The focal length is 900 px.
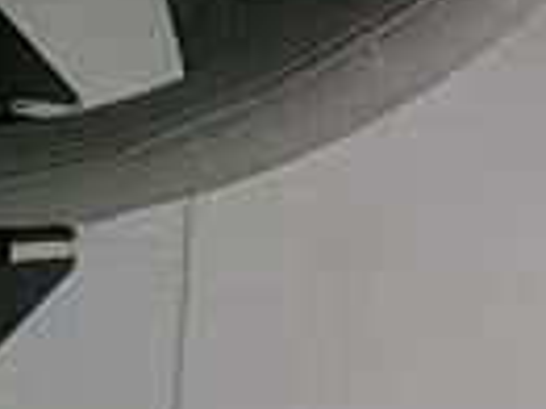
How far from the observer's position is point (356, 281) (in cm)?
35.3

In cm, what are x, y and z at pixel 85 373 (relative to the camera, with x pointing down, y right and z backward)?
(6.7, -7.3, -38.1)

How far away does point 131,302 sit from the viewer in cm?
37.5

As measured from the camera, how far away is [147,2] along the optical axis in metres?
0.367

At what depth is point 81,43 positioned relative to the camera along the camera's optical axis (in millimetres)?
374

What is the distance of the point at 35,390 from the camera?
0.386 metres

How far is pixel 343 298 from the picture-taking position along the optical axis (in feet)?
1.162

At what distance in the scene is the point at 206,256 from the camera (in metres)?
0.366

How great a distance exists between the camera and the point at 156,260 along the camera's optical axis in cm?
37.2

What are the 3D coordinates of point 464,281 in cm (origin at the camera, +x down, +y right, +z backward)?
(3.0, 7.4, -34.2)

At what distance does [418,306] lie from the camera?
34.7 centimetres

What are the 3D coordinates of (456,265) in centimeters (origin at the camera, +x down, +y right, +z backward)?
(2.3, 7.1, -34.3)

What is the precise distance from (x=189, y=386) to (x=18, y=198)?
0.254 m
